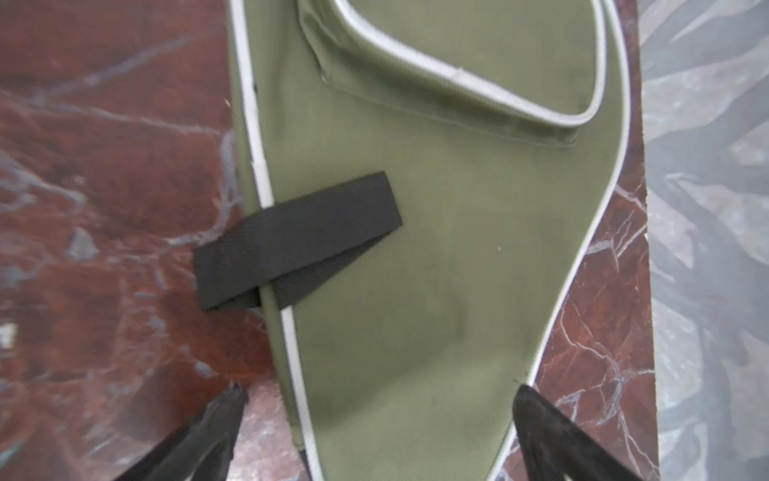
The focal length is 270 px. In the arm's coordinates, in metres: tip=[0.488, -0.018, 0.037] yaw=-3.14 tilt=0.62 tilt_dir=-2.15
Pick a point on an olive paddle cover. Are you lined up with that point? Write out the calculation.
Olive paddle cover: at (437, 249)
Spot straight below the gripper: (359, 372)
Gap right in the picture ≈ 0.035 m
Gap up in the picture ≈ 0.049 m
Picture right, in the arm's axes = (cos(yaw), sin(yaw)) = (cos(-3.14), sin(-3.14)) = (-1.000, -0.002)
Picture up, in the arm's axes = (-sin(yaw), cos(yaw)) = (0.002, -1.000)
Move = gap right × picture right + gap up × picture up = 0.035 × (-1.000, -0.002) + 0.049 × (0.002, -1.000) = (-0.035, -0.049) m
Target = tip + move = (0.488, -0.018) + (-0.035, -0.049) = (0.453, -0.067) m
Distance to move = √((-0.035)² + (-0.049)²) = 0.060 m
Lined up (within 0.02 m)? 0.060 ≥ 0.02, so no
